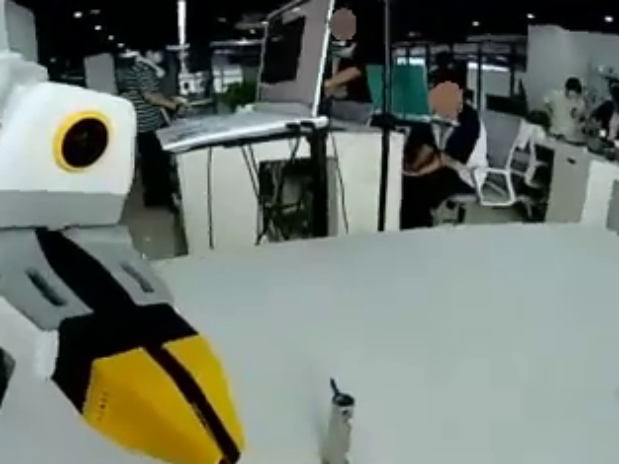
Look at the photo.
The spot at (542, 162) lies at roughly 3.252 metres from the camera.
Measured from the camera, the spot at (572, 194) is 2.877 metres away.
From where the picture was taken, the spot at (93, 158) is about 0.161 metres away.
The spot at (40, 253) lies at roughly 0.143 metres from the camera.
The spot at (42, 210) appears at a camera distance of 0.152 metres.
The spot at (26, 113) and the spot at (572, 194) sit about 3.543 metres from each other.
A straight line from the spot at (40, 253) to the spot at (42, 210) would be 0.021 metres long.
